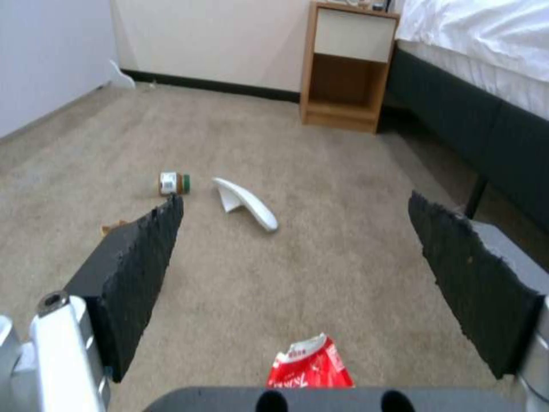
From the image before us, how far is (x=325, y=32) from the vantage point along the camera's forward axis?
4.337 feet

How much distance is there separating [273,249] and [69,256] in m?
0.497

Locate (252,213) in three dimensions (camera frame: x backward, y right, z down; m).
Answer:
(-0.803, -0.066, 0.016)

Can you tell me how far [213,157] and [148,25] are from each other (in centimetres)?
94.5

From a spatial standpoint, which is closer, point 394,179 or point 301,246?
point 301,246

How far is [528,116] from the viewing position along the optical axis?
658 millimetres

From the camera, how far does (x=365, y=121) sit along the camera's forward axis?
4.882 ft

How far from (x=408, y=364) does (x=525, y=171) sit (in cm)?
45.5

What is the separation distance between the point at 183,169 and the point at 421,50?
3.295 feet

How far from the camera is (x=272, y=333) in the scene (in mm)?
575

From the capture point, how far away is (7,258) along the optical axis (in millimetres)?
636

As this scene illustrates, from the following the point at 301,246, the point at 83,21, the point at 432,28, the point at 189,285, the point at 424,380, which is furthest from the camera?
the point at 83,21

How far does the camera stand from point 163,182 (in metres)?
0.852

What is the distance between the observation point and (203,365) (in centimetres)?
51.1

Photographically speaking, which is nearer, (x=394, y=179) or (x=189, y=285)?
(x=189, y=285)

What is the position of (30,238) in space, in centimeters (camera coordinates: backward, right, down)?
(-68.7, -61.0, 6.1)

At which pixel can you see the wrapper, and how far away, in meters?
(311, 363), 0.496 meters

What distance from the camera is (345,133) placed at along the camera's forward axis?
1.447m
